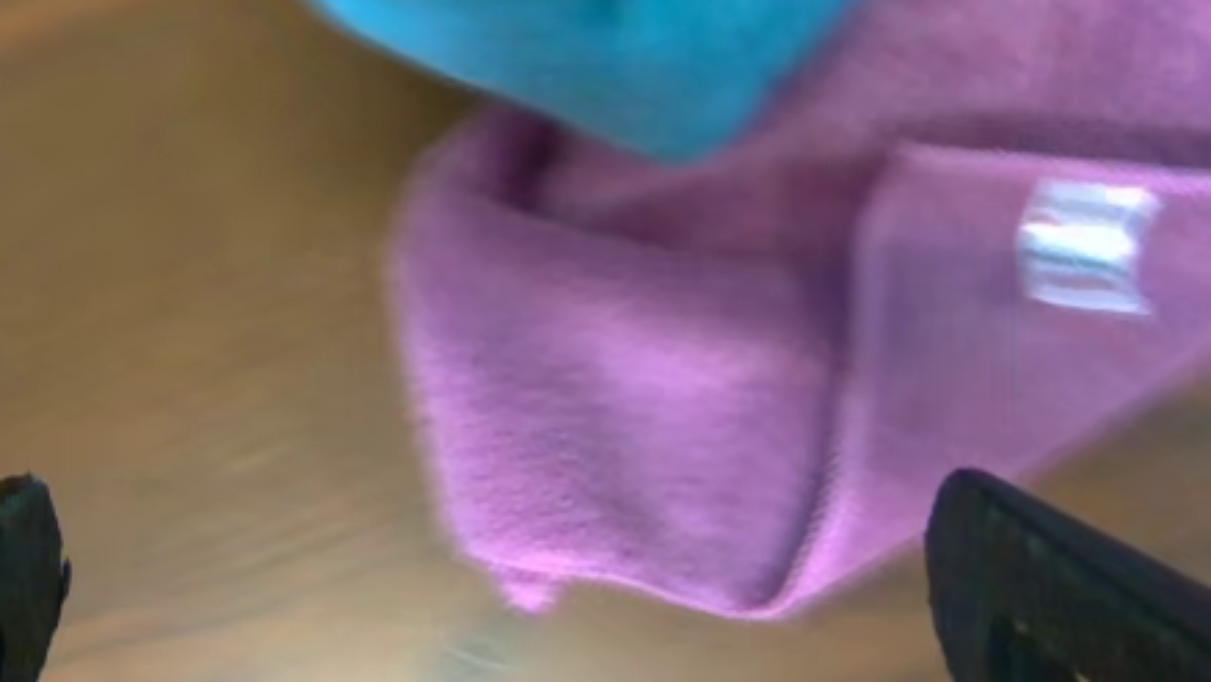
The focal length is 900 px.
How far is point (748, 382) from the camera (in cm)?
21.3
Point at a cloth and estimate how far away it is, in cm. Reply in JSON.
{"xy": [743, 338], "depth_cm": 21.3}
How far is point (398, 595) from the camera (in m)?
0.219
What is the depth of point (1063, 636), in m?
0.071
